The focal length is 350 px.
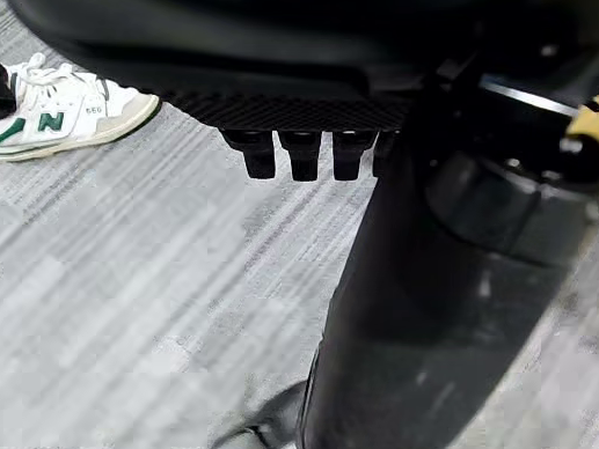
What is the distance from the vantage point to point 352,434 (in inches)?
2.85

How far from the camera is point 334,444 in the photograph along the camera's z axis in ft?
0.253

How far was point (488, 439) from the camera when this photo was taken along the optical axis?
527 mm

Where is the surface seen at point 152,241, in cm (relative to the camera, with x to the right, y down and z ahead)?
(-23.7, 2.7, 60.7)

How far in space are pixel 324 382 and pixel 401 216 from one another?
4.4 cm

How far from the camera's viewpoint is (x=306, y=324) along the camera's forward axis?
0.581m

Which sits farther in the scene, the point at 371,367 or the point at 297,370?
the point at 297,370

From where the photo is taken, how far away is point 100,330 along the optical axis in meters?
0.582

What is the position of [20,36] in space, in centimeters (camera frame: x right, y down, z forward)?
(-51.7, -35.1, 70.5)

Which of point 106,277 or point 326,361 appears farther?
point 106,277

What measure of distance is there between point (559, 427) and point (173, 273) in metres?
0.667

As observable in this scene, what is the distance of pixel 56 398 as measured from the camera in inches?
22.19

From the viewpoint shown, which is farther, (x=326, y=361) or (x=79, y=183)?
(x=79, y=183)

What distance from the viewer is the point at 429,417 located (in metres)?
0.060

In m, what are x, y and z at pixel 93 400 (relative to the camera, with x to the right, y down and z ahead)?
(-0.303, 0.262, 0.563)

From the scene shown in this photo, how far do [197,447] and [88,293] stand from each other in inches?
11.39

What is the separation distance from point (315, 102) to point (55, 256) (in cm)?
66.6

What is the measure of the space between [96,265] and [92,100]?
26.6 cm

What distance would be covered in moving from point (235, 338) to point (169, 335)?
0.332 feet

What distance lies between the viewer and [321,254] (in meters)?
0.604

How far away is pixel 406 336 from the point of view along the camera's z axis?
0.055m
